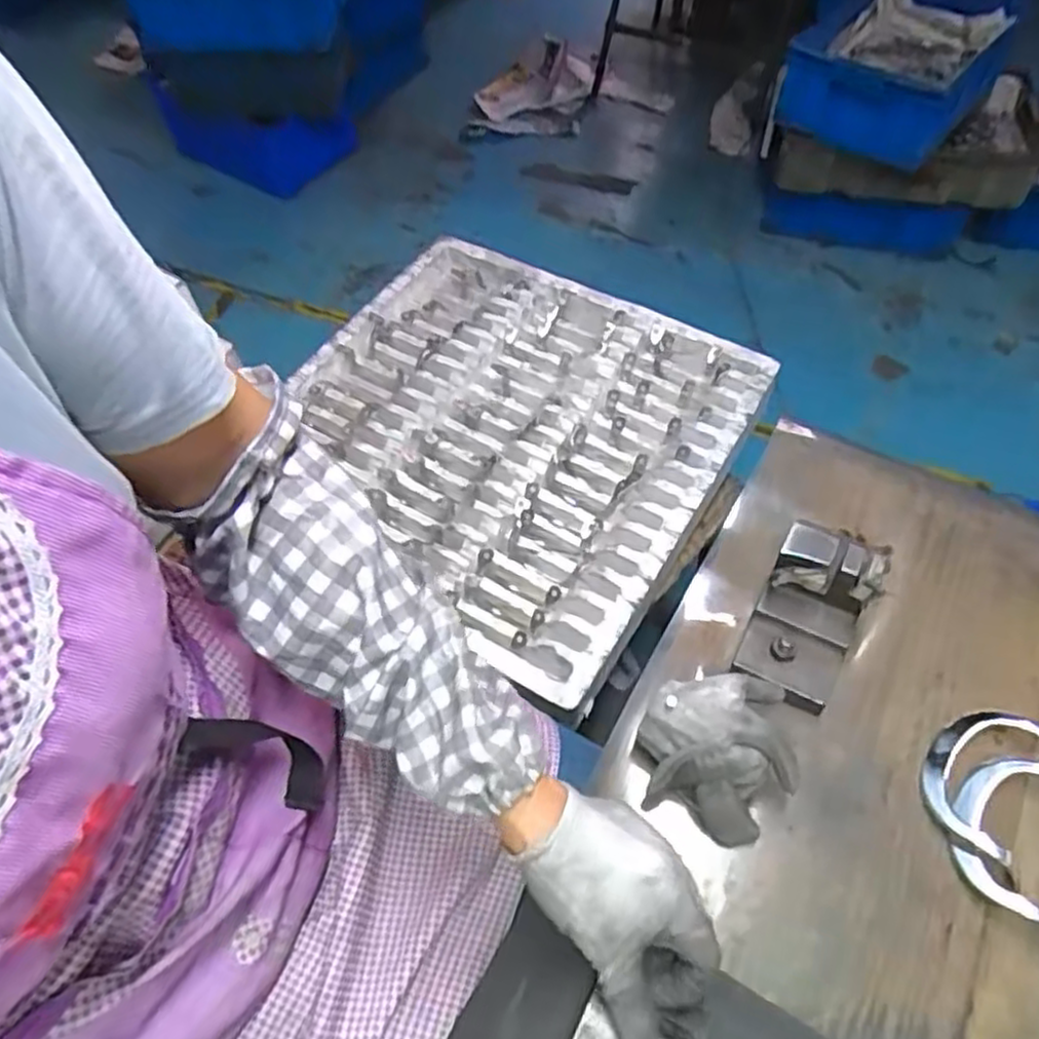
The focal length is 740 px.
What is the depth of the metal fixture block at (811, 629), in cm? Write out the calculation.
Endpoints: (856, 537), (788, 702)
Real size ~ 11.6 cm
Size in pixels = sqrt((856 - 788)**2 + (702 - 537)**2) = 178 px
Depth = focal length * real size / size in pixels = 740 * 11.6 / 178 = 48.2 cm
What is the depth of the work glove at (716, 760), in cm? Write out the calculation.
Endpoints: (728, 673), (728, 848)
Real size ~ 10.5 cm
Size in pixels = 848 - 673 = 175 px
Depth = focal length * real size / size in pixels = 740 * 10.5 / 175 = 44.4 cm
